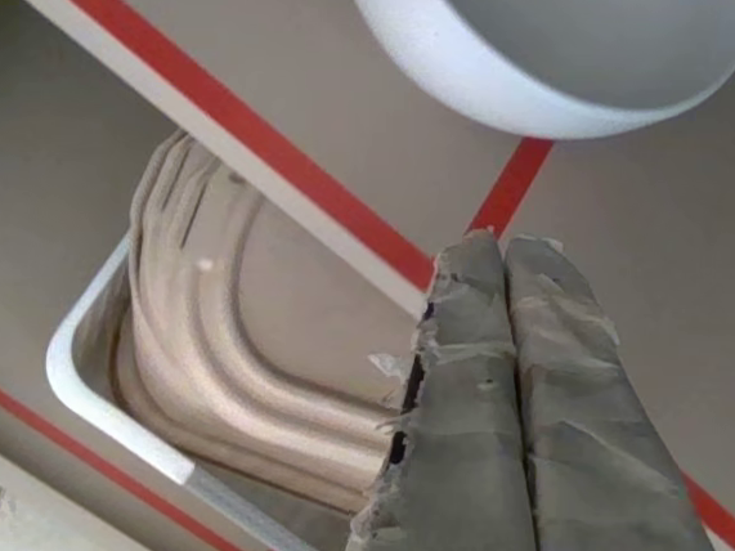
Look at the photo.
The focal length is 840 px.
Please tell me the depth of point (89, 339) as seen from the camera. Use millimetres. Format: JSON
Answer:
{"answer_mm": 395}
What's the depth to point (195, 85), in millimetres? Format: JSON
Answer:
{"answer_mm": 210}
Report the depth value at point (523, 139). Use millimetres. Format: JSON
Answer:
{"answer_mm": 246}
Quick one: point (716, 183) or point (102, 339), which is farther out from the camera? Format: JSON
Answer:
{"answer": "point (102, 339)"}
Does point (219, 277) fall at a range of less than 130mm from the camera? Format: JSON
Answer:
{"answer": false}
Point (200, 223) is how far from the camera, in millimetres? Format: JSON
Answer:
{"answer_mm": 307}
